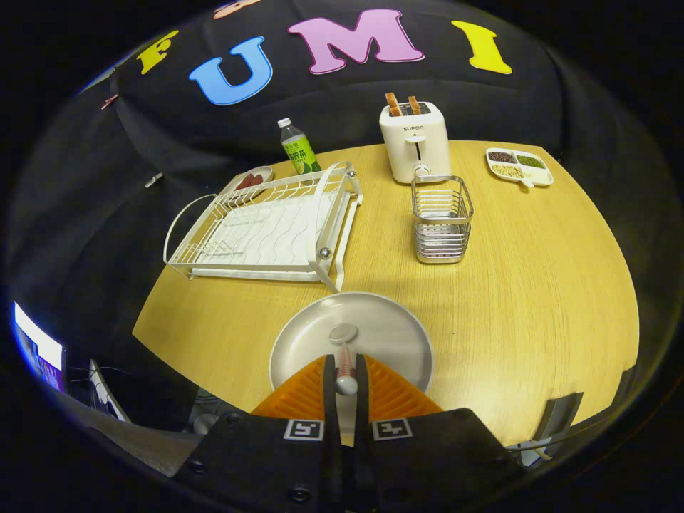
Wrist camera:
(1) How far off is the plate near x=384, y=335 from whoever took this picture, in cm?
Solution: ~25.0 centimeters
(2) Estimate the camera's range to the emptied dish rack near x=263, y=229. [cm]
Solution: ~47.4 centimeters
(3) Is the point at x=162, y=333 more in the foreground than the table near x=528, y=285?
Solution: no
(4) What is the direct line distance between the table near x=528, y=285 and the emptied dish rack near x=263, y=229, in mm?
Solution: ~486 millimeters
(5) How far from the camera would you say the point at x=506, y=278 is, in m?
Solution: ~0.246 meters
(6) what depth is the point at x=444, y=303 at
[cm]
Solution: ~25.8 centimeters
